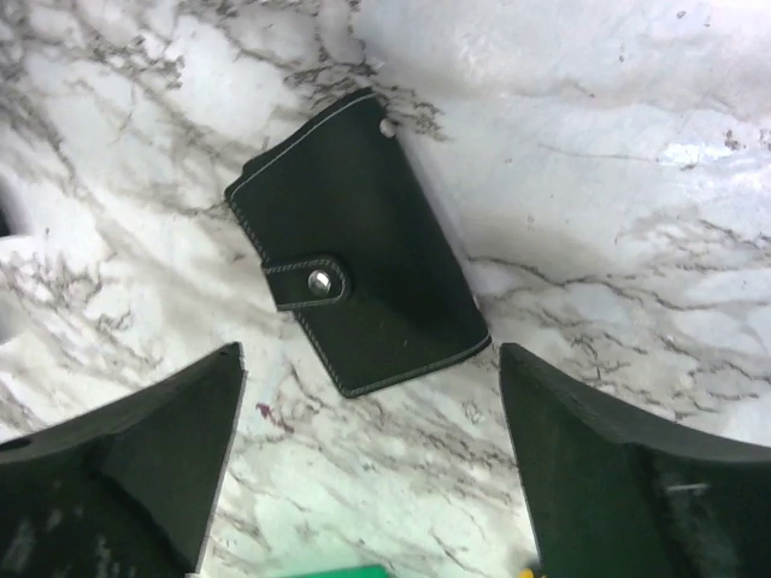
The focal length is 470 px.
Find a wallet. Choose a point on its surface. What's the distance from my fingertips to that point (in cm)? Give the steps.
Where the fingertips would meet: pixel (370, 354), depth: about 14.9 cm
Wallet: pixel (335, 216), depth: about 18.0 cm
Ahead = object depth - fingertip depth = 18.0 - 14.9 = 3.1 cm
Right of the fingertips: about -1.5 cm
Down from the fingertips: about -4.9 cm
Total distance = sqrt(ahead^2 + right^2 + down^2) = sqrt(3.1^2 + (-1.5)^2 + (-4.9)^2) = 6.0 cm
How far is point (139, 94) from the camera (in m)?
0.22
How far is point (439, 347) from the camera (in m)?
0.18
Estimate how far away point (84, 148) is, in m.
0.24
